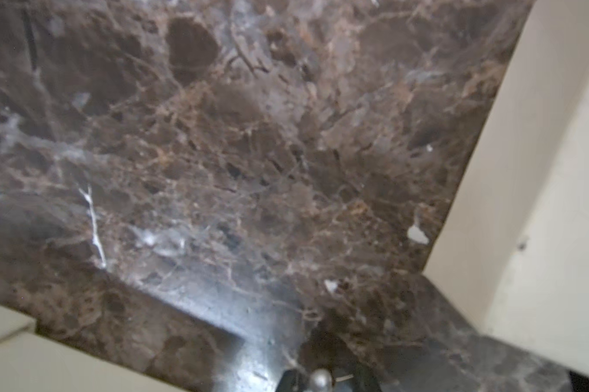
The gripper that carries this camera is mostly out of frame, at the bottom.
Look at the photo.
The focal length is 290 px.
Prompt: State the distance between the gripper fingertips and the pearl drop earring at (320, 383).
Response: 0.003 m

